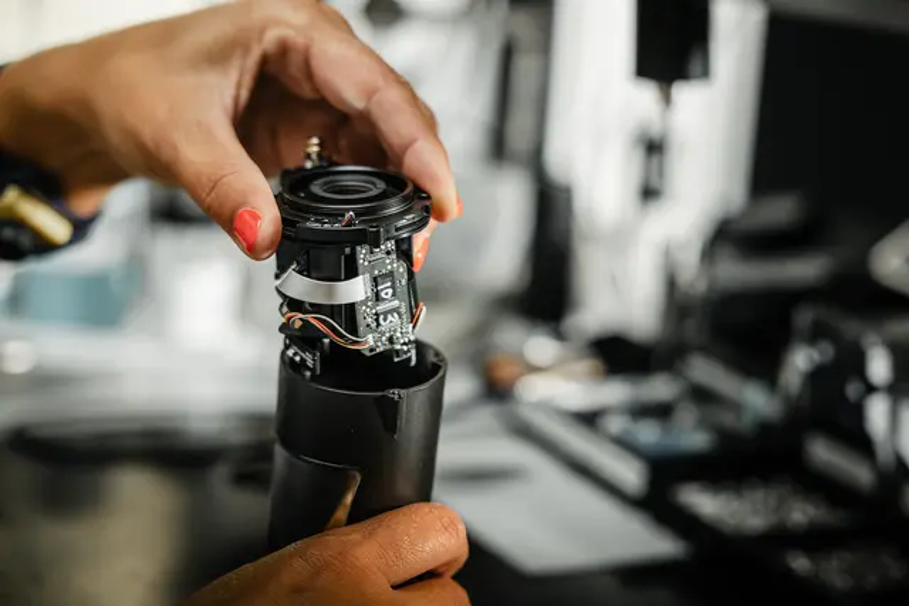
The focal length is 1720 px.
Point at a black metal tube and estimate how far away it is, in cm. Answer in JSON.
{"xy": [354, 442], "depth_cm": 59.2}
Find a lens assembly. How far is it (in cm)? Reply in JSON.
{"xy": [351, 352], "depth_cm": 61.3}
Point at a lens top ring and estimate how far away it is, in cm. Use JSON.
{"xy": [350, 206], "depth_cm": 58.5}
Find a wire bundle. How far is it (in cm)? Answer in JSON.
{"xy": [340, 331], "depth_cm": 58.3}
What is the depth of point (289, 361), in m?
0.607
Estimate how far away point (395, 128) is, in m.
0.690
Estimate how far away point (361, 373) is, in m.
0.618
